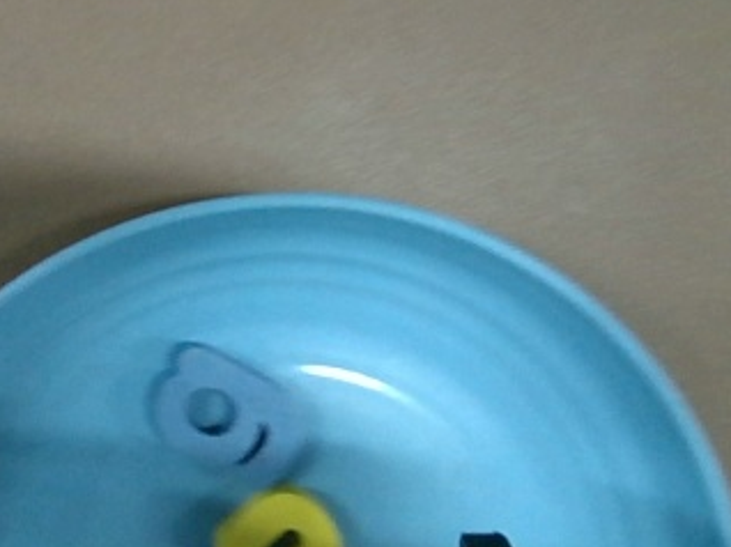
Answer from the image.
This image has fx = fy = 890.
[request] how far is it pixel (334,182) to the sky blue plate at (552,430)
[reply] 7.3cm.
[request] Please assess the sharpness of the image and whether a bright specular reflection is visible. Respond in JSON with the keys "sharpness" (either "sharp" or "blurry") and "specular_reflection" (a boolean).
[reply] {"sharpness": "blurry", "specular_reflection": true}
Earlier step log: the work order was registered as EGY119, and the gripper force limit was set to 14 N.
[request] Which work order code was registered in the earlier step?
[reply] The work order code registered in the earlier step was EGY119.
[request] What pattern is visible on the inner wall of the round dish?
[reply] Faint concentric rings
[request] Estimate the camera's range to the sky blue plate at (552,430).
[reply] 20.4cm.
[request] Can you tell how far the point at (219,414) is from the camera?
[reply] 19.7cm.
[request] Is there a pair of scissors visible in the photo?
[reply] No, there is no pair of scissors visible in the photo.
